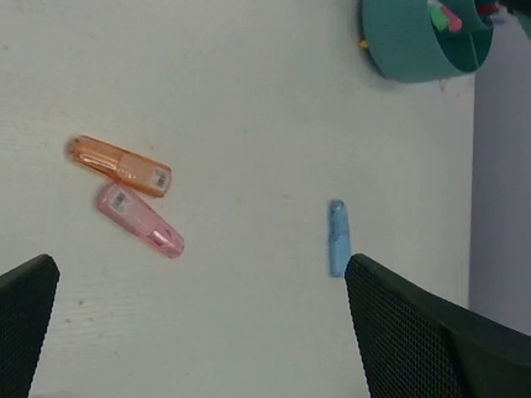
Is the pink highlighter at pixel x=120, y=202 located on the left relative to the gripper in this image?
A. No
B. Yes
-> B
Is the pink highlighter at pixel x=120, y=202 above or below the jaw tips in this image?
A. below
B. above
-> B
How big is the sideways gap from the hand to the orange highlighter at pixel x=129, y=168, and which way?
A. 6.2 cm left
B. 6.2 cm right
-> A
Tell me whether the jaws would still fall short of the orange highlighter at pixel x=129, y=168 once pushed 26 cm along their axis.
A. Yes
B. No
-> B
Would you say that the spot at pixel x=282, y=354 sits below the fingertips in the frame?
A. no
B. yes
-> B
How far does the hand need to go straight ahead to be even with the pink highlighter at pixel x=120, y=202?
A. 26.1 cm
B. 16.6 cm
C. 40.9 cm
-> B
